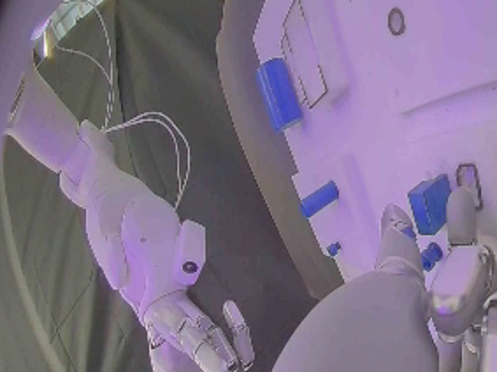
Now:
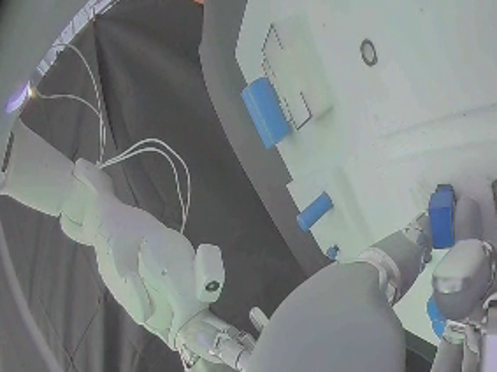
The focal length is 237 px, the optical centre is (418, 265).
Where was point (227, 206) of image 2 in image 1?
[229, 202]
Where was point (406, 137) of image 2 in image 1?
[427, 116]
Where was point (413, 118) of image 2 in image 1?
[438, 90]
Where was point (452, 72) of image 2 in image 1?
[485, 40]
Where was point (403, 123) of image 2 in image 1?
[426, 97]
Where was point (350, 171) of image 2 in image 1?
[361, 157]
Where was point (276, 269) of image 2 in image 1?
[273, 273]
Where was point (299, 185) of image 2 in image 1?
[304, 173]
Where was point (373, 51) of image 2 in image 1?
[401, 20]
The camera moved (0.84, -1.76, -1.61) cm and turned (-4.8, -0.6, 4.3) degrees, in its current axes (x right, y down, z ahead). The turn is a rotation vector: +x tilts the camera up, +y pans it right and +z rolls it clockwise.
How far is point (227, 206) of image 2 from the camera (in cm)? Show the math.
In image 1: (229, 202)
Lens distortion: too large to triangulate
Depth by eye ≈ 78.6 cm
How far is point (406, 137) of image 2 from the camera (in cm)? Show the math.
In image 1: (427, 116)
Lens distortion: too large to triangulate
Depth by eye ≈ 13.7 cm
